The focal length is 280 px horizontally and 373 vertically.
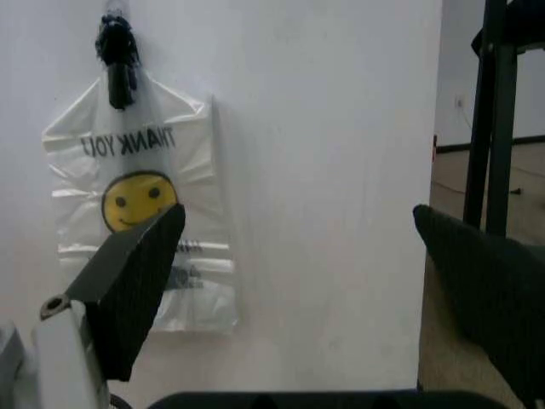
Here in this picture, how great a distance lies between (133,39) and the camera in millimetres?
427

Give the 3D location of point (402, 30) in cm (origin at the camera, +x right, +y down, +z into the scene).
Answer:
(21.5, -21.3, 44.2)

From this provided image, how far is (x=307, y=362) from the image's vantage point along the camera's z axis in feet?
1.872

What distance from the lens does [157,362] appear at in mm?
564

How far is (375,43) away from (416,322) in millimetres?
410

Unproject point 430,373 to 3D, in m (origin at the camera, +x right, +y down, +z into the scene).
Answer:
(0.400, 0.311, 0.678)

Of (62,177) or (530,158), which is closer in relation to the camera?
(62,177)

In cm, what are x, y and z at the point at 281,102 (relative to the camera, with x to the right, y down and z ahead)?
(2.0, -13.1, 46.4)

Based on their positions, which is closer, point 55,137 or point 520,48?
point 55,137

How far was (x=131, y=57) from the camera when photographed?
42.7 cm

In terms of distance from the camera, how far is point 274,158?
48.3cm

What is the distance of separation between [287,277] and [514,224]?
1383 millimetres

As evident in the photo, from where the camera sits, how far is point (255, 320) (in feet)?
1.797

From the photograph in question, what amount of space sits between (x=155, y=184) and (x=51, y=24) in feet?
0.801

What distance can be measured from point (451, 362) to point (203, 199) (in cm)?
69.4

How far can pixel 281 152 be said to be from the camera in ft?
1.578

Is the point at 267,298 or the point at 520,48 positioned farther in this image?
the point at 520,48

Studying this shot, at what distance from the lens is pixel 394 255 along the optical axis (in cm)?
52.3

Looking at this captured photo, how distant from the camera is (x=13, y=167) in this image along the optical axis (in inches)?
18.88

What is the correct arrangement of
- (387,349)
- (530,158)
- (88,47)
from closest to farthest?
(88,47) < (387,349) < (530,158)

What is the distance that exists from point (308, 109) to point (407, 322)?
1.239ft

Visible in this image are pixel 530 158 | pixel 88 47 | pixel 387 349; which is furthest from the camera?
pixel 530 158

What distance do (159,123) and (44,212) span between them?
0.259 m
